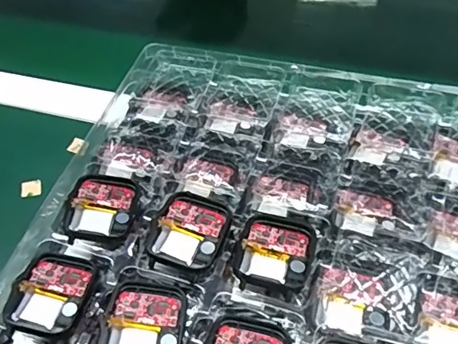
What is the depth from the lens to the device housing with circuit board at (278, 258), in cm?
24.8
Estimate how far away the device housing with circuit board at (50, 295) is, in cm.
24.0
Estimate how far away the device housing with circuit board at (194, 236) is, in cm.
25.4
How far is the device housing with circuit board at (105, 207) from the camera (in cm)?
27.0
